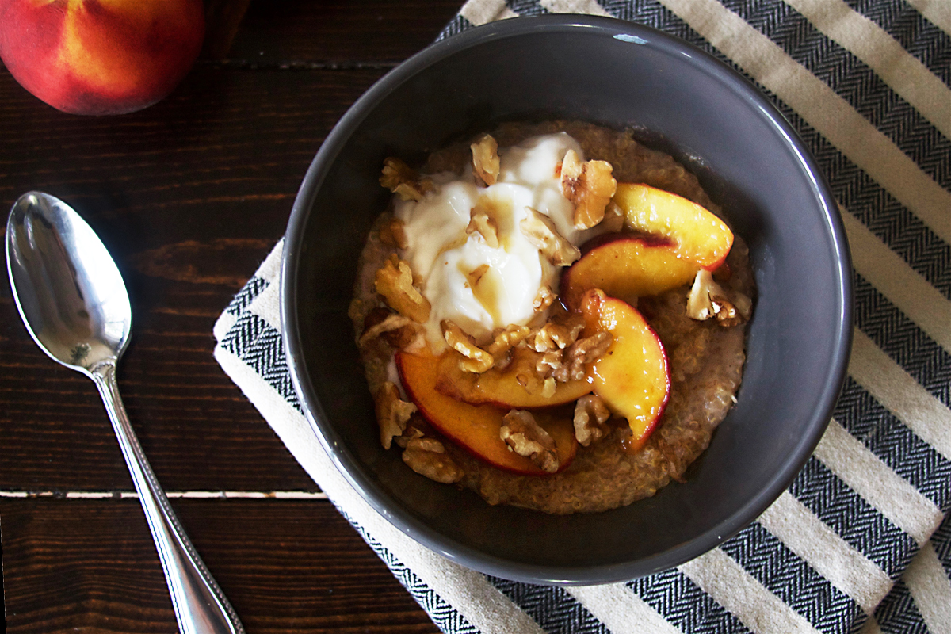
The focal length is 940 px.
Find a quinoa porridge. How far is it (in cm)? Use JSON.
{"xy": [527, 329], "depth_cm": 26.5}
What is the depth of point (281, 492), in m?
0.307
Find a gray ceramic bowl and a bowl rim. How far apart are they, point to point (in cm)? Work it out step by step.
Gray ceramic bowl: at (723, 168), depth: about 27.3 cm
Bowl rim: at (356, 466), depth: about 23.9 cm
Offset in the image plane: about 13.1 cm
Depth offset = 27.3 - 23.9 = 3.4 cm
Total distance = sqrt(offset in the image plane^2 + depth offset^2) = sqrt(13.1^2 + 3.4^2) = 13.5 cm
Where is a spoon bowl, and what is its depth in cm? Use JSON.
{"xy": [66, 284], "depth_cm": 30.7}
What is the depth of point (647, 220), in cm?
27.1
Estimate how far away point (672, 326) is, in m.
0.273
